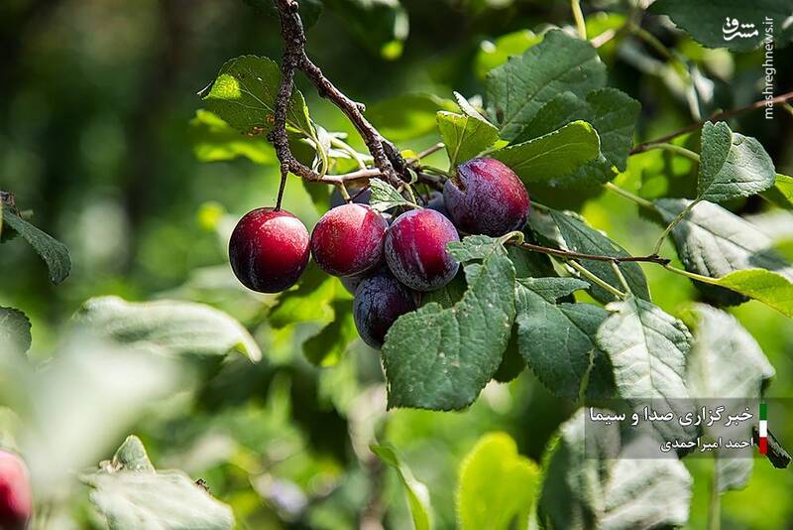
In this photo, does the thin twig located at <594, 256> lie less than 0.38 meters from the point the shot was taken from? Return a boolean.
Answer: False
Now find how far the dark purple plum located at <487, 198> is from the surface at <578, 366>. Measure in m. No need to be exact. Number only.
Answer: 0.07
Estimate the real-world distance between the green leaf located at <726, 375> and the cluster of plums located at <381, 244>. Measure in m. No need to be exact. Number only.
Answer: 0.14
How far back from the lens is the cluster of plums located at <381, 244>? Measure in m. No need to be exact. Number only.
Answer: 0.48
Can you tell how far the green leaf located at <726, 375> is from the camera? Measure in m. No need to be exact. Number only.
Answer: 0.49
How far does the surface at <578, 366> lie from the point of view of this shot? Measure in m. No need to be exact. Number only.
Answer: 0.47
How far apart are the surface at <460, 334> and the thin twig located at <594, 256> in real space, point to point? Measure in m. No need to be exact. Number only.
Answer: 0.07
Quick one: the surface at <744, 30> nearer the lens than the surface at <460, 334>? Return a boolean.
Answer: False
